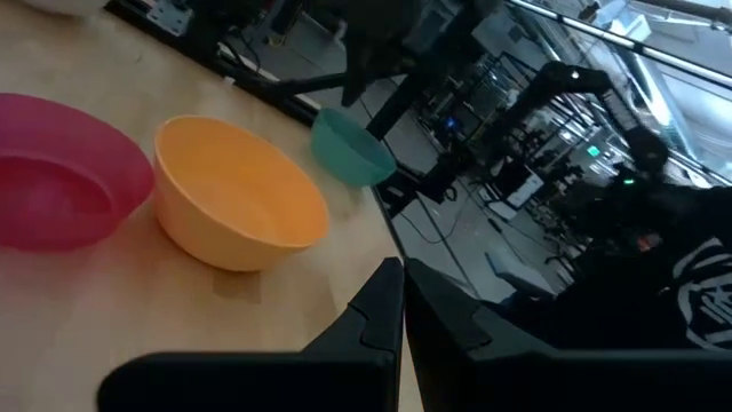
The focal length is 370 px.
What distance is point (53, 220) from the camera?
0.222 meters

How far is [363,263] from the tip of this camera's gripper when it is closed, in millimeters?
389

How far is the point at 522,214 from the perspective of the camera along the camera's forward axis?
398.7cm

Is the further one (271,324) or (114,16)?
(114,16)

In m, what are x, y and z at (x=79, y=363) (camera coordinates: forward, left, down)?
(0.209, 0.165, 0.088)

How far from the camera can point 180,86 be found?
52.5 centimetres

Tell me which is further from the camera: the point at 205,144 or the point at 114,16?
the point at 114,16

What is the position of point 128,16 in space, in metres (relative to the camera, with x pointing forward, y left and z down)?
(0.567, 0.372, -0.299)

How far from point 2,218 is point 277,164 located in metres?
0.245

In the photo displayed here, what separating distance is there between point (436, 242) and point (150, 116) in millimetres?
2390

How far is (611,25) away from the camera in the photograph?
3.706 meters

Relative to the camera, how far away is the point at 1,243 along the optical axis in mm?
226

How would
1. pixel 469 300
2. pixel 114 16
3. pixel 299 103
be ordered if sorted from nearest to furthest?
pixel 469 300, pixel 114 16, pixel 299 103

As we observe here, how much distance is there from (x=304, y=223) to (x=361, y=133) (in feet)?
1.090

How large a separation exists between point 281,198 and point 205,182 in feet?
0.274

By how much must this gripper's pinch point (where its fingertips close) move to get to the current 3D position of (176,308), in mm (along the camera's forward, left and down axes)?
(163, 152, 54)

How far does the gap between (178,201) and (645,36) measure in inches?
184.48

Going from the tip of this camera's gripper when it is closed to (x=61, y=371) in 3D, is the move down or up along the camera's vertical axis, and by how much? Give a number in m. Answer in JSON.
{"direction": "down", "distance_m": 0.070}

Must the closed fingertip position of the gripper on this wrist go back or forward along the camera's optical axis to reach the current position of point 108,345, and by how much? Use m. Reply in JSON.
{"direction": "forward", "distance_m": 0.115}

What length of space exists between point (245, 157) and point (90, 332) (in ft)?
0.774

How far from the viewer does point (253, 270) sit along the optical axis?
329 millimetres

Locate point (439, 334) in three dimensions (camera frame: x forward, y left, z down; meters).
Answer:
(0.069, -0.013, 0.023)

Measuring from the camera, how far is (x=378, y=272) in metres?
0.093

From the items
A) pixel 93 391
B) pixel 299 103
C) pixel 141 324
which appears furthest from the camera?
pixel 299 103

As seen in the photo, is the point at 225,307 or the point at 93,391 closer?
the point at 93,391

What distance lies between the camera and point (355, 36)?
0.403 m

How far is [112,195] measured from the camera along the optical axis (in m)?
0.286
